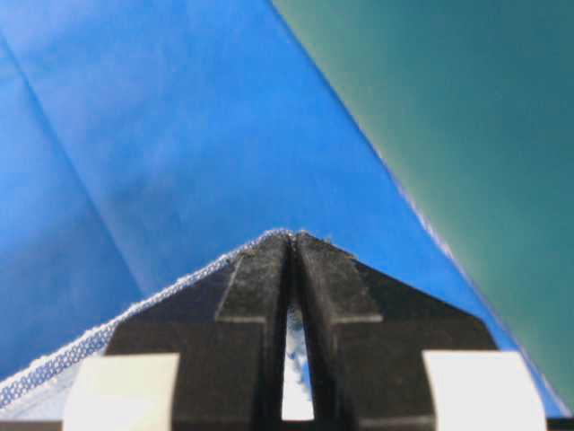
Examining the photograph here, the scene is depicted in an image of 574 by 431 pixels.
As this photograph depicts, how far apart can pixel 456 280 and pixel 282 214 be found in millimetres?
107

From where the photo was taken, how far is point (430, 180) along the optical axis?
35.6 centimetres

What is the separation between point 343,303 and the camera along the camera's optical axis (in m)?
0.095

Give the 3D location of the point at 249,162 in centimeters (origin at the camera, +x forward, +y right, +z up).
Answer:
(35.3, -2.0, 3.7)

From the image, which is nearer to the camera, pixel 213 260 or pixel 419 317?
pixel 419 317

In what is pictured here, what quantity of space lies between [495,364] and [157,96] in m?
0.325

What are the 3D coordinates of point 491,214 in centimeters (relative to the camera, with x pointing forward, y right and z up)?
(34.9, 12.4, 0.6)

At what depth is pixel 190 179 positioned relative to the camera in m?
0.347

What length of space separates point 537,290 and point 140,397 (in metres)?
0.304

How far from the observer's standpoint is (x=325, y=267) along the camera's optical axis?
0.119 meters

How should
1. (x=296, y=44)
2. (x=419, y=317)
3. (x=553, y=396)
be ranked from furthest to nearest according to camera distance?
(x=296, y=44), (x=553, y=396), (x=419, y=317)

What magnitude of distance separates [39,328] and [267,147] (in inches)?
6.48

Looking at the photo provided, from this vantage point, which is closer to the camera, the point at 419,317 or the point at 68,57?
the point at 419,317

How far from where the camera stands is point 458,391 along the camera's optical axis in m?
0.076

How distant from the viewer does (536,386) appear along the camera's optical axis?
0.315m

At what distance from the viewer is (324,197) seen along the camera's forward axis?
1.140 feet

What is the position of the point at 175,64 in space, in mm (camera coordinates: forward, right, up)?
(376, -70, 103)

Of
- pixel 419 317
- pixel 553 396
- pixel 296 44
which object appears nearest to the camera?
pixel 419 317

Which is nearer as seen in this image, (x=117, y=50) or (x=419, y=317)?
(x=419, y=317)

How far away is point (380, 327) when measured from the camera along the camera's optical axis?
0.084 m

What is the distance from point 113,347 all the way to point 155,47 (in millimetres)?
335

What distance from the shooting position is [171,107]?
0.365m

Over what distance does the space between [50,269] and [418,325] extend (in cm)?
28.0
